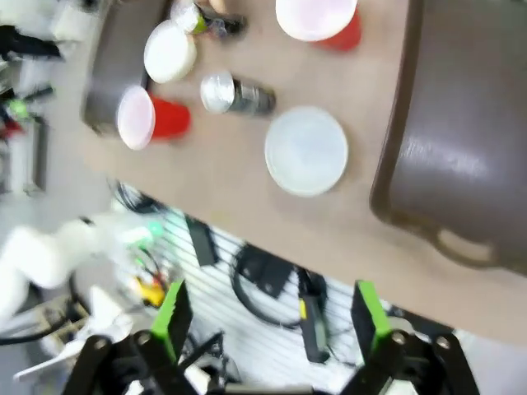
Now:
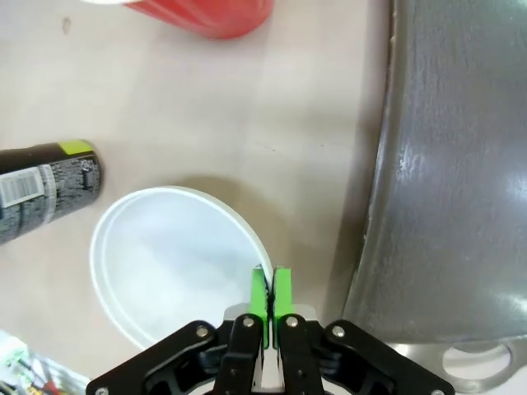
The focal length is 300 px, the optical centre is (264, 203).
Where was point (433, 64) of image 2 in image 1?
[433, 67]
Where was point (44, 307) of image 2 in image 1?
[210, 177]
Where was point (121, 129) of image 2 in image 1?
[288, 83]
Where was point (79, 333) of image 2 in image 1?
[229, 194]
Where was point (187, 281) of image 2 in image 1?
[308, 150]
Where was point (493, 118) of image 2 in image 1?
[467, 94]
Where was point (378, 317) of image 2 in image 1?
[399, 194]
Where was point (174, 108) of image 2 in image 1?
[315, 77]
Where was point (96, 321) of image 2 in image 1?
[246, 184]
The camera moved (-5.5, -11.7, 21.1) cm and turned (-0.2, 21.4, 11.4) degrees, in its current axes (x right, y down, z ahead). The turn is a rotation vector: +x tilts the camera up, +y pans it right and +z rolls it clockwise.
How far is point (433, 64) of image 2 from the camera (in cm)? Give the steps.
Same point in image 1: (433, 67)
Lens distortion: too large to triangulate
Estimated depth ≈ 15.1 cm
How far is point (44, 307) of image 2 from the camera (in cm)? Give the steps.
Same point in image 1: (210, 177)
Lens distortion: too large to triangulate
Estimated depth ≈ 23.8 cm
